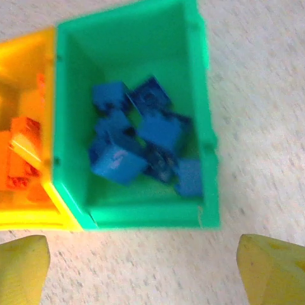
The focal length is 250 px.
Input: distance left right from fingers to the green bin at (144, 219), in cm? Use a full sentence.
Output: The arm's lateral step to align the jaws with the green bin at (144, 219) is 0.3 centimeters to the right.
Input: How far ahead along the tool axis is the green bin at (144, 219) from the TCP, in cm? Use a full sentence.
Output: For the fingertips to be even with the green bin at (144, 219), the arm must advance 9.2 centimeters.
